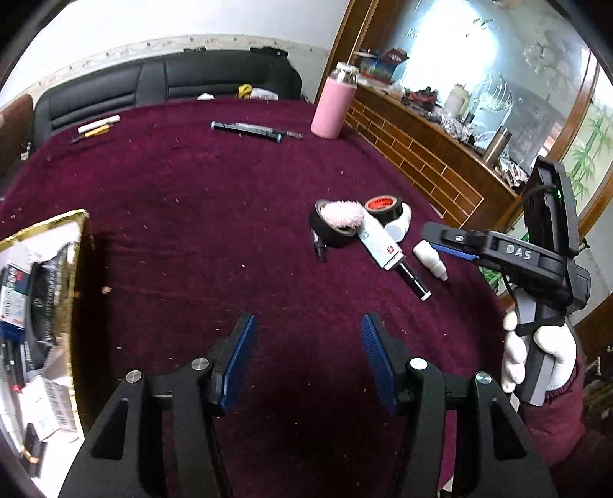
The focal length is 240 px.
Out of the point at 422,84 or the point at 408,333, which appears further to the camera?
the point at 422,84

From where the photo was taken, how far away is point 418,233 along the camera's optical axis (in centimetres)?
34.2

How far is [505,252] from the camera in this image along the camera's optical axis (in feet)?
0.40

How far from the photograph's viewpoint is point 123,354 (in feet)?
0.45

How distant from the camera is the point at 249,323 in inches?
4.12

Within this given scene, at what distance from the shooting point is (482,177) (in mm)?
665

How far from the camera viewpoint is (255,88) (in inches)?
44.78

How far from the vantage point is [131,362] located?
0.14 m

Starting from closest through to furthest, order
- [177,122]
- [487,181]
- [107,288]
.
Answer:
[107,288] → [177,122] → [487,181]

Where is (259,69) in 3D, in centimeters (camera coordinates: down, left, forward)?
(-117.4, 29.3, 107.4)

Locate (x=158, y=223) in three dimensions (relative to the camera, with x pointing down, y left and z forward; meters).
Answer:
(-0.041, 0.168, 0.226)

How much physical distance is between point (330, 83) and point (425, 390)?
1.695ft

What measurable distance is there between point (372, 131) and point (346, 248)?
1.03 m

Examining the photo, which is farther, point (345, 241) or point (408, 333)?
point (345, 241)

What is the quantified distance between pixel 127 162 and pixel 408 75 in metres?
1.31

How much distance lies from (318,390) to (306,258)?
0.445 feet

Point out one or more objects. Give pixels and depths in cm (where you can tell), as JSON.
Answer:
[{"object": "wooden sideboard", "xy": [440, 153], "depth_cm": 77.6}, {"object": "gold-rimmed tray", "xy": [78, 268]}, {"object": "white slim box", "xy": [379, 243], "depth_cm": 26.6}, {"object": "pink flask", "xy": [332, 105], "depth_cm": 41.5}, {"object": "small white bottle", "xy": [428, 258], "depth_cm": 28.8}, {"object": "red-cored tape roll", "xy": [382, 205], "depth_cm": 31.2}]

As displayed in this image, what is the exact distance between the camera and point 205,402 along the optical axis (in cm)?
6.1
